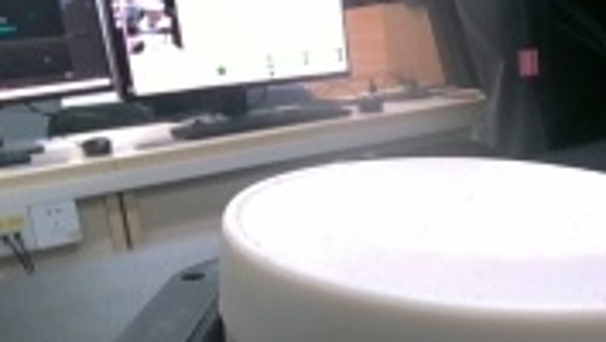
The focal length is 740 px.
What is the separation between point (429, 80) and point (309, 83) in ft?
1.573

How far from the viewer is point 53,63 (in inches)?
69.89

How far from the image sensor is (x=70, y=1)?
178.3cm

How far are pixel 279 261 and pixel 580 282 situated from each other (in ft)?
0.084

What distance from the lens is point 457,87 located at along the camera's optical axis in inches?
81.68

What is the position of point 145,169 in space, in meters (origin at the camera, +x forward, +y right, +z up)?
(1.555, -0.311, -0.001)

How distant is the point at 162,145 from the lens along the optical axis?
1.658 meters

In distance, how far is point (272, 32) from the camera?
6.287 ft

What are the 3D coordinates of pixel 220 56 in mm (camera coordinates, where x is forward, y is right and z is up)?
(1870, -190, 271)

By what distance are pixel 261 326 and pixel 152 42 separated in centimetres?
180.1

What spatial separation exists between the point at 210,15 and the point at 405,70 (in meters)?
0.637

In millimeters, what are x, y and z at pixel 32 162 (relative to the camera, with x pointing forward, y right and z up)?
(1565, -533, 11)

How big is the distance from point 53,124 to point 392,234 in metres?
1.949

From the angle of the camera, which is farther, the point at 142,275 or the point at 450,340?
the point at 142,275

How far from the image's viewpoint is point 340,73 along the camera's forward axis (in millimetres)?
1997

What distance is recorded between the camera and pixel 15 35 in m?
1.740

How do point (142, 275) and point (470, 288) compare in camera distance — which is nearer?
point (470, 288)

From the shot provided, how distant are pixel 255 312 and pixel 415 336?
17mm

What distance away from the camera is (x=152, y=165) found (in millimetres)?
1562

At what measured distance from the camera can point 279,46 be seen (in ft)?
6.311
